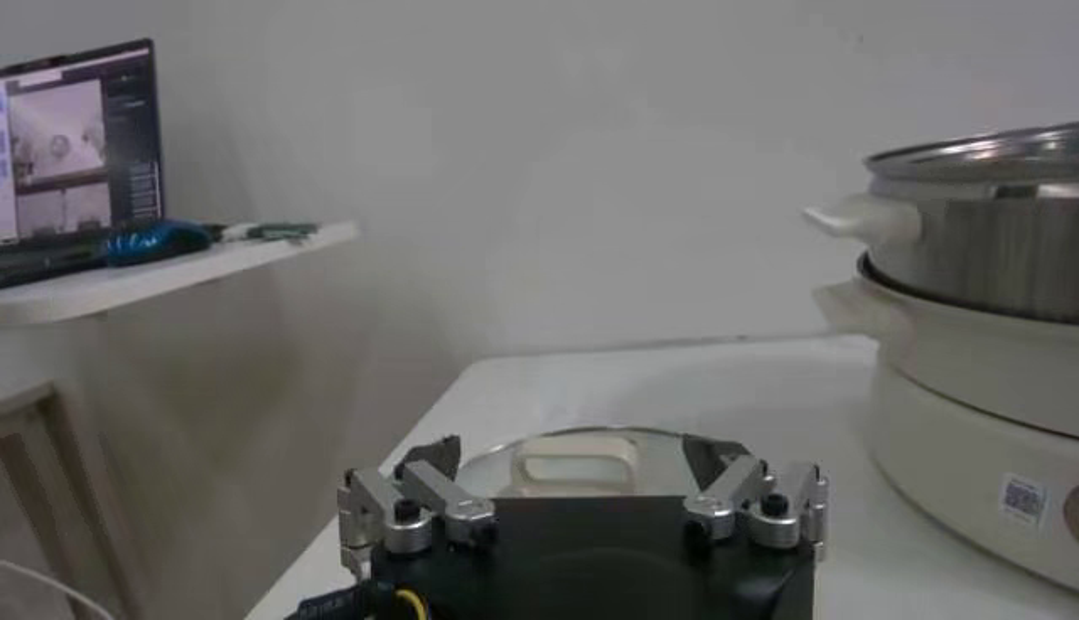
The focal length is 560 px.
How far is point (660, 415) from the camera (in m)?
0.525
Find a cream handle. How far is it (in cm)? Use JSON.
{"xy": [867, 218], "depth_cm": 31.2}
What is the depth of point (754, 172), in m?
0.632
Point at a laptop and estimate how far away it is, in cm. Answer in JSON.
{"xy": [80, 123], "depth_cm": 69.1}
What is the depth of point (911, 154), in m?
0.404
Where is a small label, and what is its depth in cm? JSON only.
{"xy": [1024, 496], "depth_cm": 27.3}
